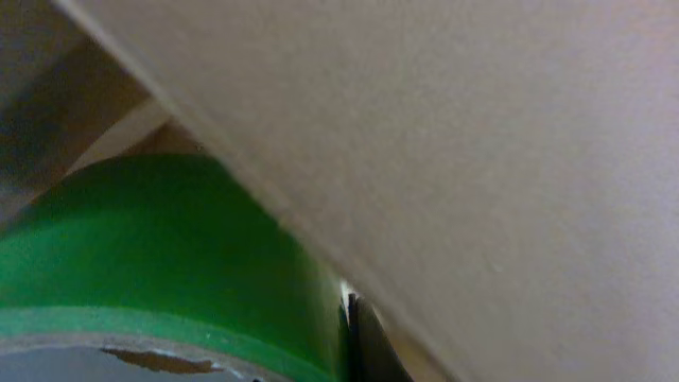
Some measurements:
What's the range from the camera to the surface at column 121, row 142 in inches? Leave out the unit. 5.3
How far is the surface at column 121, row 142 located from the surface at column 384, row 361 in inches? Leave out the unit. 5.0
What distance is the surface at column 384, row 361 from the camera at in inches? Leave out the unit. 2.4
